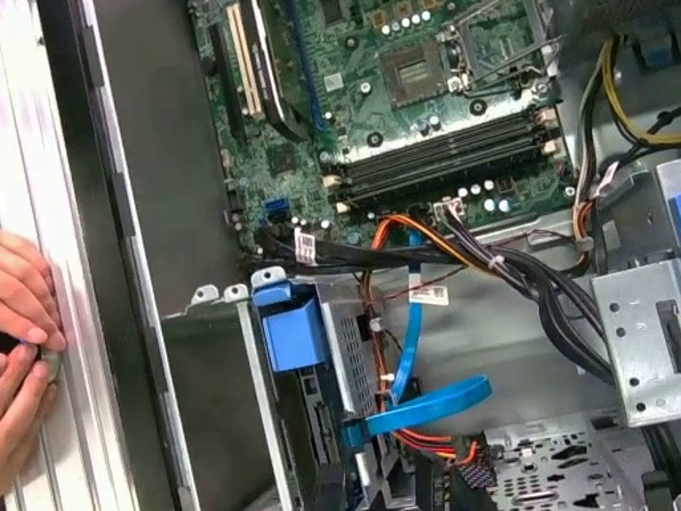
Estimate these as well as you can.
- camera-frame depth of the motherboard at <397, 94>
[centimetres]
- 38.1cm
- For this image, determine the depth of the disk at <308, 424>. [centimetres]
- 24.3cm
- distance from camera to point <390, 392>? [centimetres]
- 30.1cm
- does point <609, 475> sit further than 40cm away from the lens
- no
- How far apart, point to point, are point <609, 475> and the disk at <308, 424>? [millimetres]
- 156mm
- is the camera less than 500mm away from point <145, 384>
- yes
